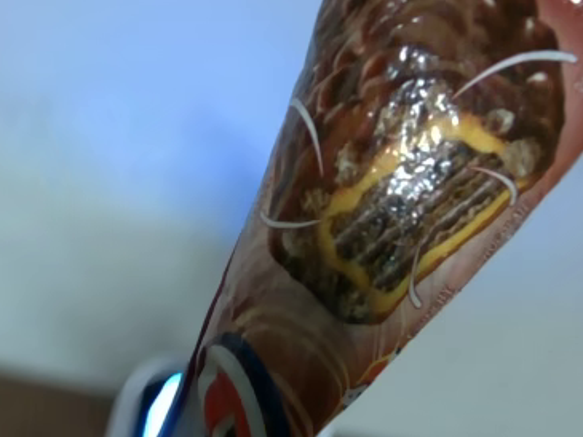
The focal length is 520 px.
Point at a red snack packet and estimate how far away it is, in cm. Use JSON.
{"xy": [467, 85], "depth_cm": 6.1}
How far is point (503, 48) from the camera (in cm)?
6.0
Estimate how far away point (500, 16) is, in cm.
5.9
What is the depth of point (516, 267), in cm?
22.5
